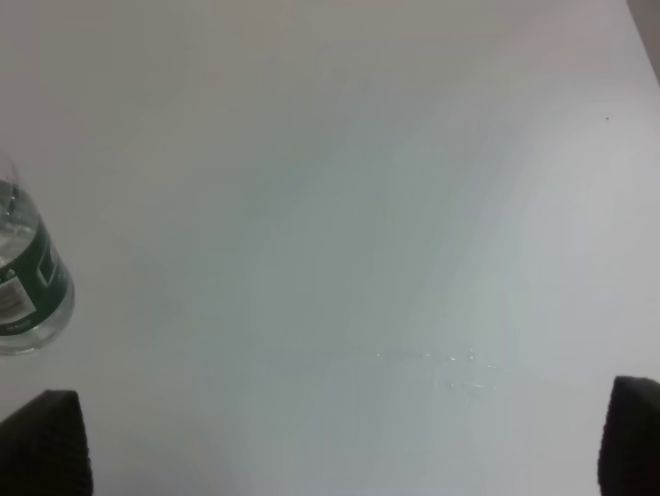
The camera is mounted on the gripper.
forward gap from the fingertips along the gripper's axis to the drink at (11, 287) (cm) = 20.2
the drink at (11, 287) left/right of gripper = left
